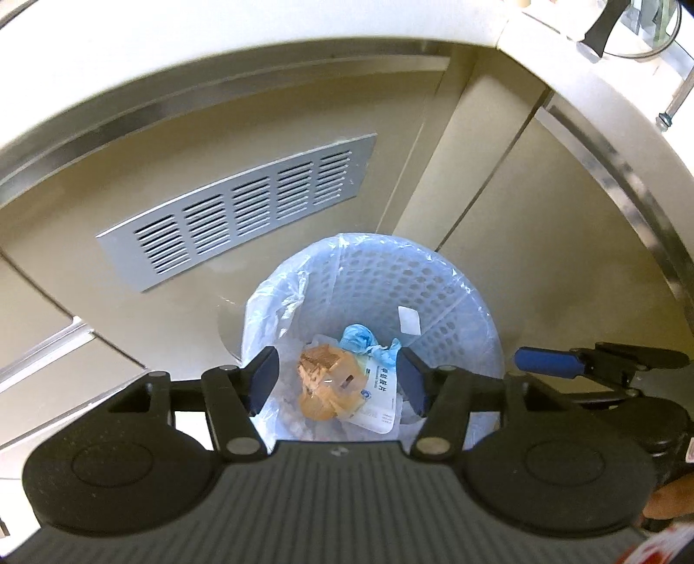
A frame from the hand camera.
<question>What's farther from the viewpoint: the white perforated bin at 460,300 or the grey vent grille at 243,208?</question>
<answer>white perforated bin</answer>
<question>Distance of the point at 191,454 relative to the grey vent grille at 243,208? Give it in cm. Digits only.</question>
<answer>20.7</answer>
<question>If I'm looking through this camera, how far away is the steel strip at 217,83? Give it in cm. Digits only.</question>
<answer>13.3</answer>
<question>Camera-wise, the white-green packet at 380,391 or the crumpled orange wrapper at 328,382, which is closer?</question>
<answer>crumpled orange wrapper</answer>
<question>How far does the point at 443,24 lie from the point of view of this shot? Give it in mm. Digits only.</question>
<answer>150</answer>
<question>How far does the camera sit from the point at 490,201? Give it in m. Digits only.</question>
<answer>0.299</answer>
